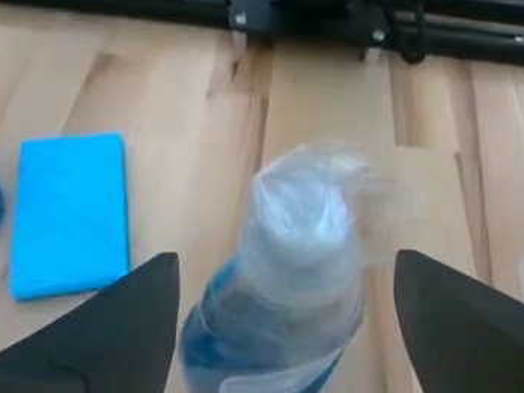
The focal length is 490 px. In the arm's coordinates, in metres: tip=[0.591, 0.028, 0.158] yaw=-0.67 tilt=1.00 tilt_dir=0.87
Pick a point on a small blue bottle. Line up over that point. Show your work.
Small blue bottle: at (277, 309)
Spot straight below the gripper: (281, 313)
Offset right in the picture: about -0.001 m
Offset up in the picture: about 0.002 m
Picture right, in the arm's axes = (cos(yaw), sin(yaw)) = (cos(-0.67), sin(-0.67)) = (0.784, -0.621)
Picture up, in the arm's axes = (-sin(yaw), cos(yaw)) = (0.621, 0.784)
Move = offset right * picture right + offset up * picture up = -0.001 * (0.784, -0.621) + 0.002 * (0.621, 0.784) = (0.000, 0.002) m
New position = tip + move = (0.591, 0.028) + (0.000, 0.002) = (0.591, 0.030) m
Length of the move = sqrt(0.000^2 + 0.002^2) = 0.002 m
Already lined up (within 0.02 m)? 0.002 < 0.02, so yes
